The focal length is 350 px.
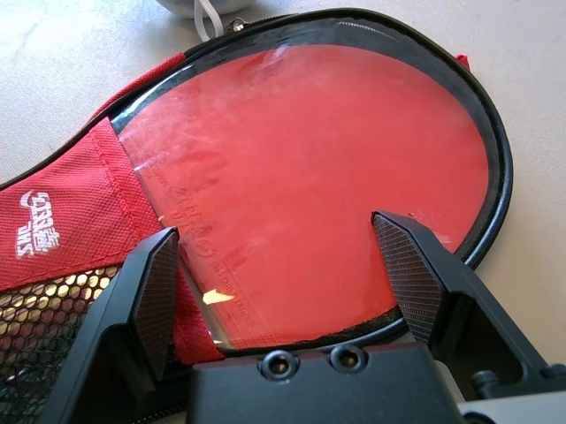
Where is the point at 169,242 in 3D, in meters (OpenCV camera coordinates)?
(-0.034, 0.010, 0.111)

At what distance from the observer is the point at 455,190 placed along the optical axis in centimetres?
13.6

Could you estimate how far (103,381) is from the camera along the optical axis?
2.77 inches

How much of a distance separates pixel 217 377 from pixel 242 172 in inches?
3.49

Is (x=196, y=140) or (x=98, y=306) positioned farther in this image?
(x=196, y=140)

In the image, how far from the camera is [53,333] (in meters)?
0.118

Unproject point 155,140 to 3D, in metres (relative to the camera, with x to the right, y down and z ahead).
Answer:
(-0.051, -0.029, 0.145)

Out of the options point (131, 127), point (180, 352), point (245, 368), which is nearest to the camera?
point (245, 368)

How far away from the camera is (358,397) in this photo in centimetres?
5.5

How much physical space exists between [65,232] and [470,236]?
0.496 ft

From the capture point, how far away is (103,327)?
75 millimetres

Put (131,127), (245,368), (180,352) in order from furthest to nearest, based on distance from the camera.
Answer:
1. (131,127)
2. (180,352)
3. (245,368)

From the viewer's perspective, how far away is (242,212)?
0.130 metres

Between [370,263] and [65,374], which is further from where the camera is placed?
[370,263]

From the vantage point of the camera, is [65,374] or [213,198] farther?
[213,198]

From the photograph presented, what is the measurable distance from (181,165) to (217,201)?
22 millimetres

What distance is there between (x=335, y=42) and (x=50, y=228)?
0.150 m

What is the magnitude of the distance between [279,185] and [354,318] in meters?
0.056

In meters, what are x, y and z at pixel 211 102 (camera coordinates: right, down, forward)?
(-0.029, -0.048, 0.156)

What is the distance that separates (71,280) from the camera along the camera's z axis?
12.3 centimetres

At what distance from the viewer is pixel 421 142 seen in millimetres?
144

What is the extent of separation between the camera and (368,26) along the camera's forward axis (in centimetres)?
17.1

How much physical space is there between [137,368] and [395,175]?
110 millimetres
